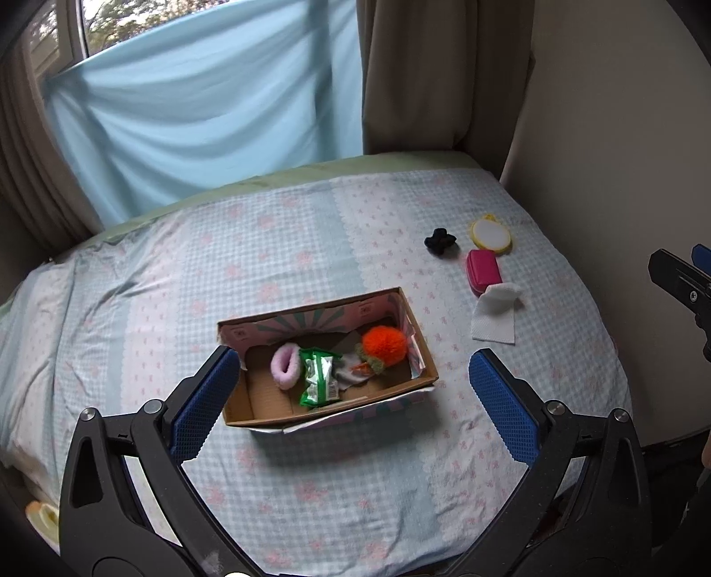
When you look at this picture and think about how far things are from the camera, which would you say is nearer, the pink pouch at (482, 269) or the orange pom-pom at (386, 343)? The orange pom-pom is the nearer one.
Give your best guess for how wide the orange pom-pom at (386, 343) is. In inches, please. Around 3.0 in, I'd say.
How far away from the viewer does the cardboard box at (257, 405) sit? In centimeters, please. Roughly 41.6 cm.
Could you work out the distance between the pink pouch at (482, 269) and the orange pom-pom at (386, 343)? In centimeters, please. That's roughly 27.3 cm.
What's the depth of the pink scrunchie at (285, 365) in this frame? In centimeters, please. Approximately 42.9 cm.
